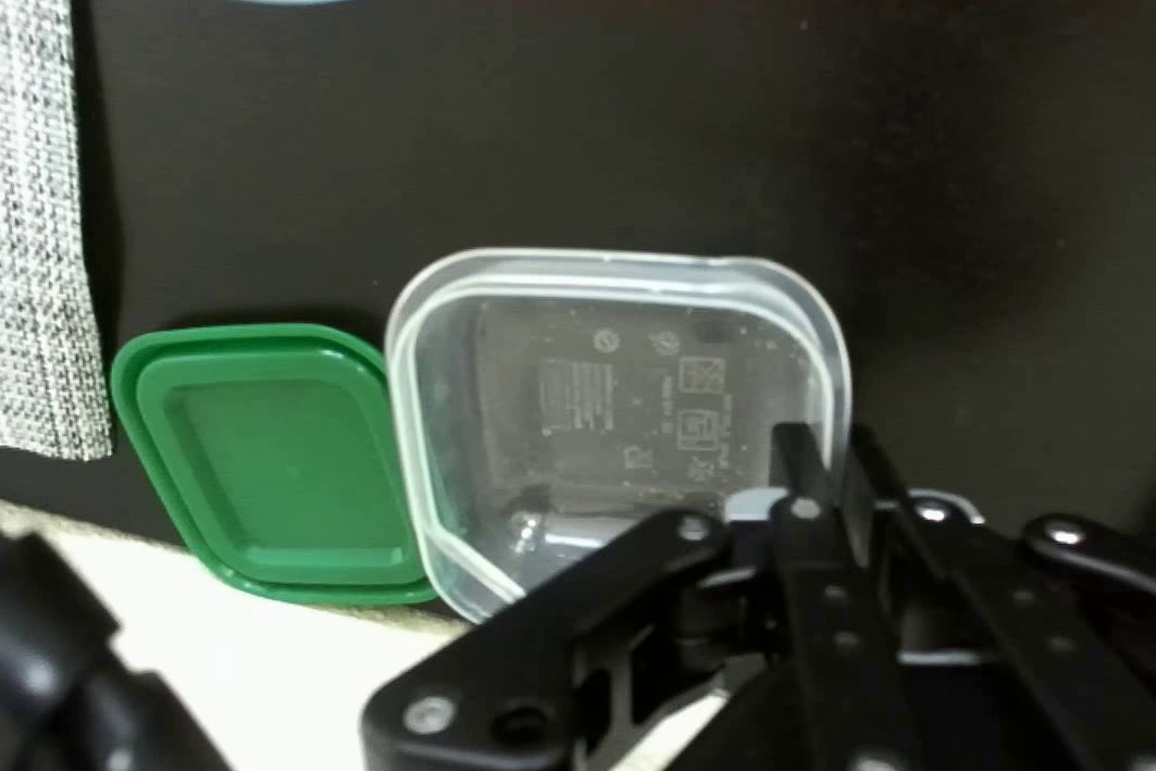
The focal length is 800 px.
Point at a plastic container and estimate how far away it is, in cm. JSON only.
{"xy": [620, 422], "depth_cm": 19.1}
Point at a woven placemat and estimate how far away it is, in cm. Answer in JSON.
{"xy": [27, 240], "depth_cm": 20.3}
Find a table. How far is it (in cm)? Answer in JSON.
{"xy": [1005, 216], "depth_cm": 16.0}
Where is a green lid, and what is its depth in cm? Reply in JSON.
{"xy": [289, 469], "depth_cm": 22.2}
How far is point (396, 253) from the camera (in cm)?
19.0
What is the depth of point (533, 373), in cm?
18.8
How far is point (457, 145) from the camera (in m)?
0.174
